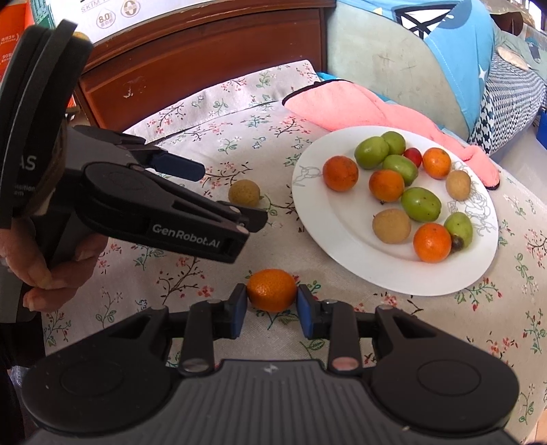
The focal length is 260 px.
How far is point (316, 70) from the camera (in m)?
0.442
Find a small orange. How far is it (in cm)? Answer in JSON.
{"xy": [272, 290], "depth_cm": 12.9}
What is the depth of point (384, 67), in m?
0.341
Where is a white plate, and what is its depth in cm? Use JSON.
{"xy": [308, 205], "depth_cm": 20.1}
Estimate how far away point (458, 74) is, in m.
0.230
